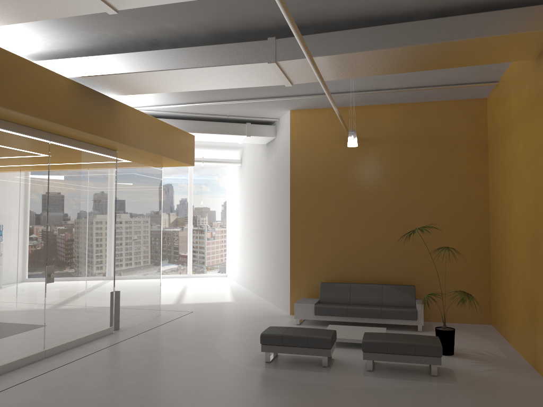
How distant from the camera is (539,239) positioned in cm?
605

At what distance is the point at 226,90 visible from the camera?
8939 mm

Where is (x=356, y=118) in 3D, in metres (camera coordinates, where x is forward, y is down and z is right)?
(10.07, -1.81, 1.82)

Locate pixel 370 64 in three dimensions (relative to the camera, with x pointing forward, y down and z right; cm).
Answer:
(618, -183, 130)

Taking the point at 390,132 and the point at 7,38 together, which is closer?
the point at 7,38

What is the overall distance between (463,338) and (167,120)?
7.64 m

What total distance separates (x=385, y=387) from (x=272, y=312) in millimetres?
5029

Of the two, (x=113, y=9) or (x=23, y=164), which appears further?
(x=23, y=164)

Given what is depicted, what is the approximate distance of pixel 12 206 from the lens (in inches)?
246

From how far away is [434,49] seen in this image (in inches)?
225

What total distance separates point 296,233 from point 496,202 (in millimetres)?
3990

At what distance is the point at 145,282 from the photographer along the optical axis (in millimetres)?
9496

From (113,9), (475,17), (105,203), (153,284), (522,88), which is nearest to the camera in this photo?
(113,9)

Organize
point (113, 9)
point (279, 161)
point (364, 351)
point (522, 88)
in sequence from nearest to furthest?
point (113, 9), point (364, 351), point (522, 88), point (279, 161)

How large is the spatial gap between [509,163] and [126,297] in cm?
711

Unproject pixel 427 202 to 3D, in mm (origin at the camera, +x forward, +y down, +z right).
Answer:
(9609, -27, 3191)

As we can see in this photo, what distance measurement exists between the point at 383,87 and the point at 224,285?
896 centimetres

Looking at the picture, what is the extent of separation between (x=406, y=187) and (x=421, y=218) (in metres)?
0.69

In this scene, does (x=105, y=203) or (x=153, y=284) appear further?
(x=153, y=284)

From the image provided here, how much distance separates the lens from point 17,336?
248 inches

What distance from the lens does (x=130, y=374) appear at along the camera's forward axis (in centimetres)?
604

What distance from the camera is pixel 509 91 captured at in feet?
24.8

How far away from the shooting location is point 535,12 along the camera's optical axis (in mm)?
5246
